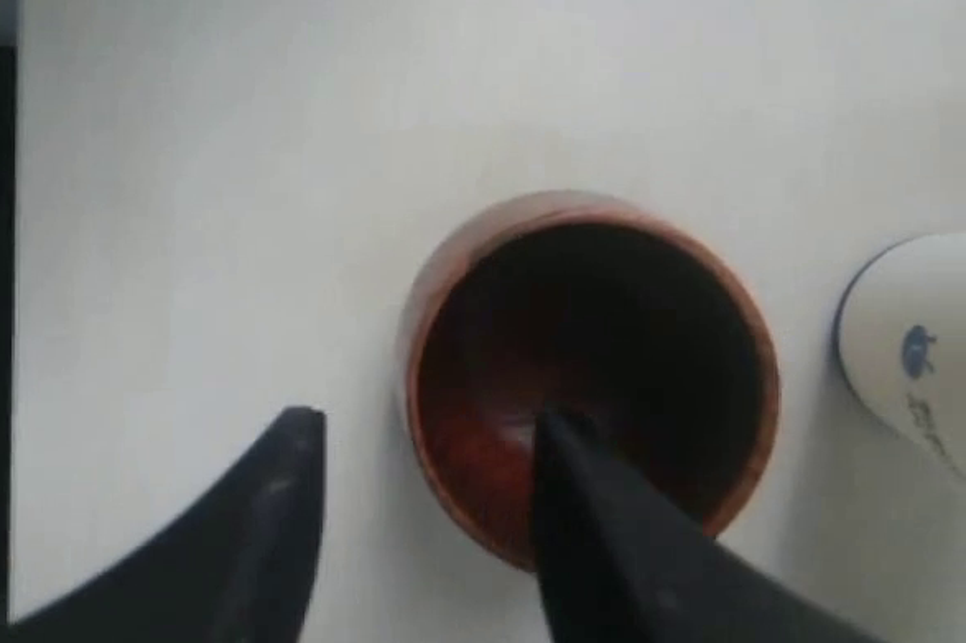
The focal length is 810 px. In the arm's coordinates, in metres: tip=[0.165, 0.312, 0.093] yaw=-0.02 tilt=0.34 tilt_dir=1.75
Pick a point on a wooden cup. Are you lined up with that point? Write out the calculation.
Wooden cup: pixel (604, 314)
Spot straight below the gripper: (451, 366)
Gap right in the image ≈ 0.039 m
Gap up in the image ≈ 0.014 m
Image right, in the arm's axes = (cos(yaw), sin(yaw)) = (cos(-0.02), sin(-0.02)) = (1.000, -0.020)
Image up, in the arm's axes = (-sin(yaw), cos(yaw)) = (0.020, 1.000)
Move = gap right × image right + gap up × image up = 0.039 × (1.000, -0.020) + 0.014 × (0.020, 1.000) = (0.039, 0.013) m
Target = tip + move = (0.165, 0.312) + (0.039, 0.013) = (0.204, 0.325) m
Distance to move = √(0.039² + 0.013²) = 0.041 m
Lined up (within 0.02 m)? 0.041 ≥ 0.02, so no
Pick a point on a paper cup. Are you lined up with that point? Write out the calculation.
Paper cup: pixel (909, 356)
Spot straight below the gripper: (451, 366)
Gap right in the image ≈ 0.099 m
Gap up in the image ≈ 0.010 m
Image right, in the arm's axes = (cos(yaw), sin(yaw)) = (cos(-0.02), sin(-0.02)) = (1.000, -0.020)
Image up, in the arm's axes = (-sin(yaw), cos(yaw)) = (0.020, 1.000)
Move = gap right × image right + gap up × image up = 0.099 × (1.000, -0.020) + 0.010 × (0.020, 1.000) = (0.099, 0.008) m
Target = tip + move = (0.165, 0.312) + (0.099, 0.008) = (0.264, 0.320) m
Distance to move = √(0.099² + 0.008²) = 0.099 m
Lined up (within 0.02 m)? 0.099 ≥ 0.02, so no
